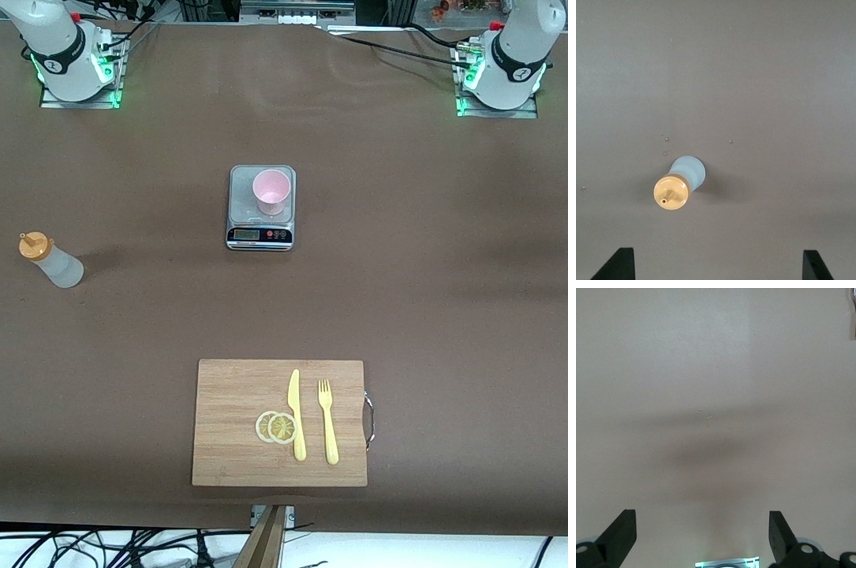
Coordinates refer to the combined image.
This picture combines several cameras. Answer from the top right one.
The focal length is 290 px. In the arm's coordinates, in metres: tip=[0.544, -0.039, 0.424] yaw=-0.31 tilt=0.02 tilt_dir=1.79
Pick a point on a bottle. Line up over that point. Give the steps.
Bottle: at (678, 186)
Going straight down, the gripper lands at: (734, 159)
Offset right in the picture: about -0.082 m
Offset up in the picture: about -0.019 m
Picture right, in the arm's axes = (cos(yaw), sin(yaw)) = (cos(-0.31), sin(-0.31)) = (0.952, -0.305)
Picture up, in the arm's axes = (-sin(yaw), cos(yaw)) = (0.305, 0.952)
Move = offset right * picture right + offset up * picture up = -0.082 * (0.952, -0.305) + (-0.019) * (0.305, 0.952) = (-0.084, 0.007) m
Goal = tip + move = (0.544, -0.039) + (-0.084, 0.007) = (0.460, -0.032) m
Distance to move = sqrt((-0.084)^2 + 0.007^2) = 0.084 m
Already lined up (within 0.02 m)? 0.084 >= 0.02, so no
